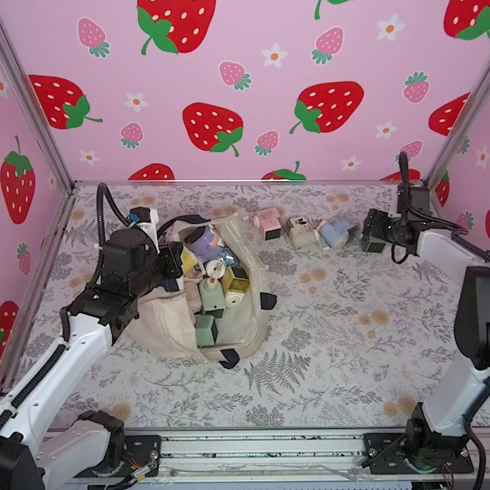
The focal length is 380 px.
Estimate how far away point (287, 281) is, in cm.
101.1
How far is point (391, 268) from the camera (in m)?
1.04
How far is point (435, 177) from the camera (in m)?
1.24
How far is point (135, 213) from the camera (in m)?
0.71
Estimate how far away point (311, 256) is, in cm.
106.1
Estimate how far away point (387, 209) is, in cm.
117.3
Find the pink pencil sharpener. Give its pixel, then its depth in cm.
(269, 218), 107.6 cm
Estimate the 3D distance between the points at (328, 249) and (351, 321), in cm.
21.4
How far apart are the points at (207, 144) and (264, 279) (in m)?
0.51
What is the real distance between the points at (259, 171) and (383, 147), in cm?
38.7
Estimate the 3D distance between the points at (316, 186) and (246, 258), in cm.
47.6
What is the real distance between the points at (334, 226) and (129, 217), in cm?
59.6
